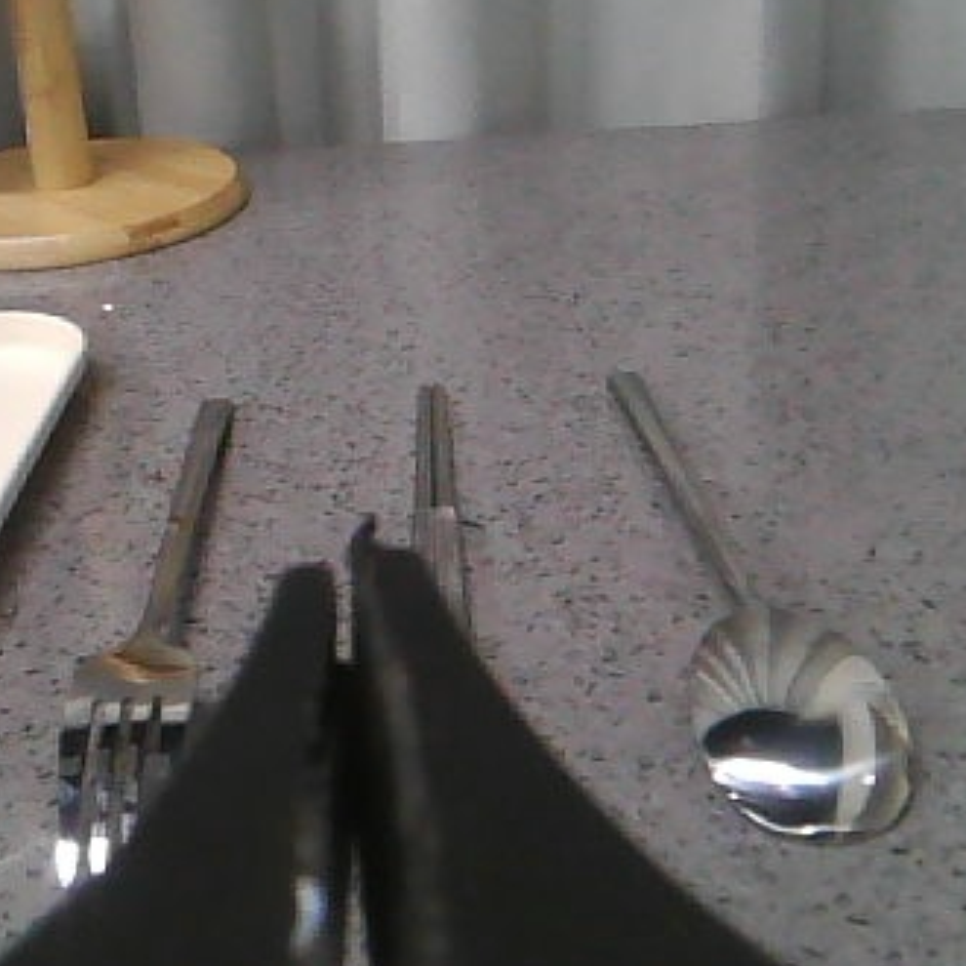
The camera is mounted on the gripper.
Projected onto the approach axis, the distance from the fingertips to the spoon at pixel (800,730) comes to 4.4 in.
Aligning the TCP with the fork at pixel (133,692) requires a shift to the left.
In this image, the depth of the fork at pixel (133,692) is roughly 10.2 in.
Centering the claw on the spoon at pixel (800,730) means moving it 3.1 in right and 3.7 in down.
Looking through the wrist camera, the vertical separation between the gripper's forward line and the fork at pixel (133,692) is 3.6 in down.
